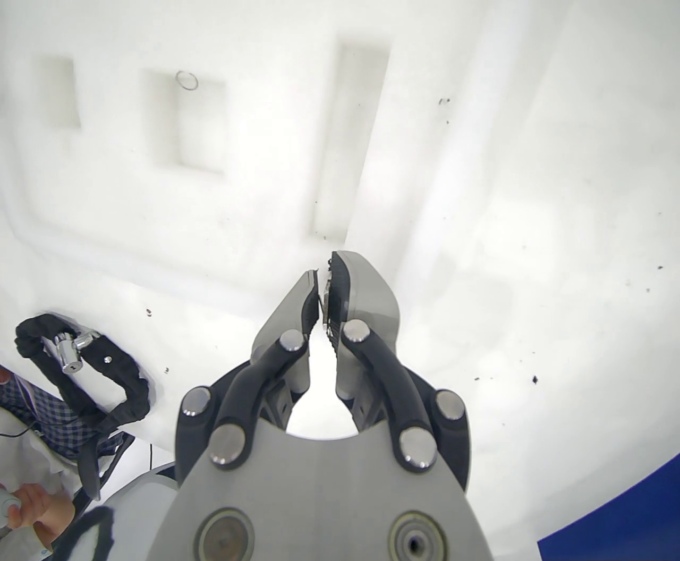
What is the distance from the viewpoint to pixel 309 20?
0.330 ft

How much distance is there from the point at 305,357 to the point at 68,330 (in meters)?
0.35

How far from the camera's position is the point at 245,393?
0.07 meters

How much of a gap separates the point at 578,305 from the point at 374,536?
0.642 ft

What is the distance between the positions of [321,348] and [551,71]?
0.23 metres

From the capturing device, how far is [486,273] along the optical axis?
162 millimetres

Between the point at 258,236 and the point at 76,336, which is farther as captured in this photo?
the point at 76,336

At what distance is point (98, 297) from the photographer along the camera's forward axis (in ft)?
0.84

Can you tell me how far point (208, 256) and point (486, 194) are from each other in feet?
0.57

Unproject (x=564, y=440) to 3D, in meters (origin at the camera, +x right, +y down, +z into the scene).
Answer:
(0.217, 0.154, 0.208)

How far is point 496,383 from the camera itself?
198 millimetres

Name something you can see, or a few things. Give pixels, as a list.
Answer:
- key [321, 301]

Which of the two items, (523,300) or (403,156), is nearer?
(403,156)

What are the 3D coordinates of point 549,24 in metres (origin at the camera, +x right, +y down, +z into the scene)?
(0.102, -0.113, 0.099)

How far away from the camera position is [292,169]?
0.13 m

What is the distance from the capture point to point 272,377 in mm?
74

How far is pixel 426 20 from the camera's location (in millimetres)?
92

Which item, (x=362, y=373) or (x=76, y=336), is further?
(x=76, y=336)
